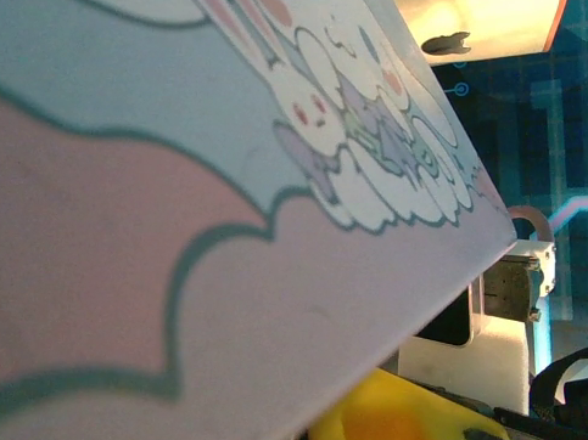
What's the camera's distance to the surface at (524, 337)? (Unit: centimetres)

18.4 centimeters.

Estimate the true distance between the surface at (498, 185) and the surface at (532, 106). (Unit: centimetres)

10.6 centimeters.

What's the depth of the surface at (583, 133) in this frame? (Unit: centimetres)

58.1 centimeters.

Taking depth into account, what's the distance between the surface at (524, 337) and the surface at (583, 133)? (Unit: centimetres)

49.8 centimeters.

